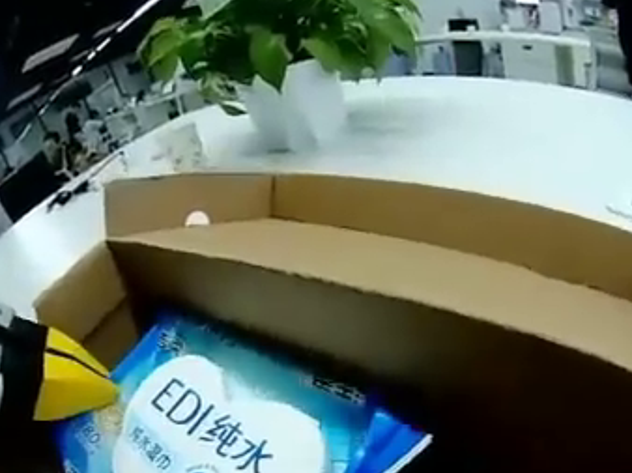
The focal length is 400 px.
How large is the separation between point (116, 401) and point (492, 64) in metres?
4.701

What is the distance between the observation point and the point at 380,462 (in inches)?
4.06

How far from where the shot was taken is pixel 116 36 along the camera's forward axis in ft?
17.103

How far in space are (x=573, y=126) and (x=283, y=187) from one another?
444mm

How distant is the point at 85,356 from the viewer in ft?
0.567

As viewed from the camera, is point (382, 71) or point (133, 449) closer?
point (133, 449)

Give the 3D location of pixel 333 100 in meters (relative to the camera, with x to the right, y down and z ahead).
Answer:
(0.026, -0.205, 0.563)

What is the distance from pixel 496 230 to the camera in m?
0.228

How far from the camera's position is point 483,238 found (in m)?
0.233

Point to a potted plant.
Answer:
(283, 2)

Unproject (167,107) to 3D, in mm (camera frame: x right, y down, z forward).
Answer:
(-2159, -2068, 5498)

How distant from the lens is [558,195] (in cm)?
31.3

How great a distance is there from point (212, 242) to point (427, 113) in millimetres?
520

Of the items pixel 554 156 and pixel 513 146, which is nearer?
pixel 554 156

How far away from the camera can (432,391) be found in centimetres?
11.3

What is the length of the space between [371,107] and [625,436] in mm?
725

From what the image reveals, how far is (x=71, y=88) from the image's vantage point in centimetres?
503.2

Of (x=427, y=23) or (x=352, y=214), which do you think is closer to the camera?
(x=352, y=214)
